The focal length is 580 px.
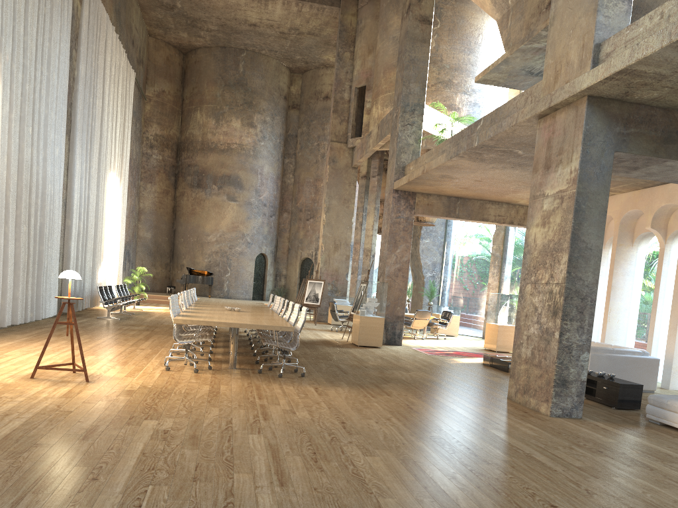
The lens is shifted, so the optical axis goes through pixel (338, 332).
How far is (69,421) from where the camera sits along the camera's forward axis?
5.07m

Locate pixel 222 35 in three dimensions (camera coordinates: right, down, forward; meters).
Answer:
(-4.98, -12.68, 24.80)

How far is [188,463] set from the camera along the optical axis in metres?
4.22

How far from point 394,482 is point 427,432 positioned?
165 centimetres

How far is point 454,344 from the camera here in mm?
16671

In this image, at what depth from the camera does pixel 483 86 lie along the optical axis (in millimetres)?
17474

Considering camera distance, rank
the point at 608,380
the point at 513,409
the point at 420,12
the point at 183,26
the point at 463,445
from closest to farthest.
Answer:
the point at 463,445 < the point at 513,409 < the point at 608,380 < the point at 420,12 < the point at 183,26

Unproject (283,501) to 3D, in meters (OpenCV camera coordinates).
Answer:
(-0.35, 1.06, 3.64)

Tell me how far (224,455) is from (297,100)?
27193 mm

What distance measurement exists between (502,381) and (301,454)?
6.07 metres

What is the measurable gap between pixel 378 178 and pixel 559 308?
14270 mm

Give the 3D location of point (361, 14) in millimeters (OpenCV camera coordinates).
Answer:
(777, -11145, 20390)

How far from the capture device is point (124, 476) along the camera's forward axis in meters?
3.84

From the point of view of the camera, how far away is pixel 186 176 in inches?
1064

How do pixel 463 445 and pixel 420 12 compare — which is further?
pixel 420 12

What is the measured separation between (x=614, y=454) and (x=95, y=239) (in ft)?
52.3

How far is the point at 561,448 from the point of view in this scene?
18.4ft

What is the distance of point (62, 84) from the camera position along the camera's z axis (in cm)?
1319

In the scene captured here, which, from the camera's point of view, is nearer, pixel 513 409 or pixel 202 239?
pixel 513 409

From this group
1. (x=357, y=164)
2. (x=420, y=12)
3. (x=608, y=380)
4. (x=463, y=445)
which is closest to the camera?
(x=463, y=445)

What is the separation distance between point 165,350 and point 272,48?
66.4 feet

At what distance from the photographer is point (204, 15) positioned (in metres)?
23.0

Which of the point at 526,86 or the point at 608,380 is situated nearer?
the point at 608,380
